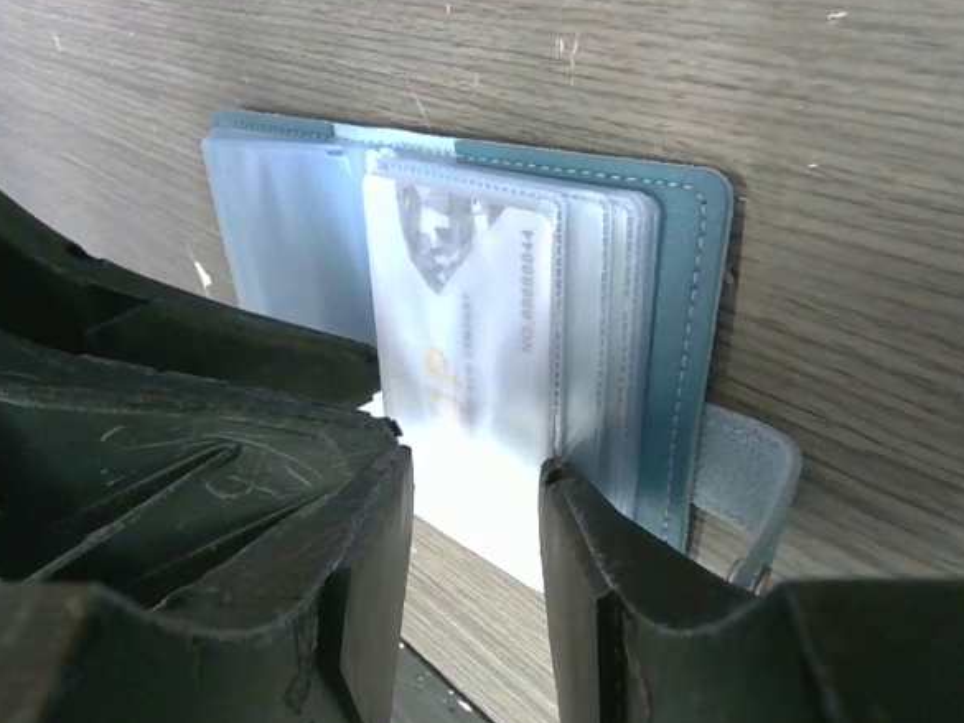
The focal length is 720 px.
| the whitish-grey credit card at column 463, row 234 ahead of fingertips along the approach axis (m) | 0.032 |
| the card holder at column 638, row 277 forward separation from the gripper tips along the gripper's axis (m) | 0.011 |
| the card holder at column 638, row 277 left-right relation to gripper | right |
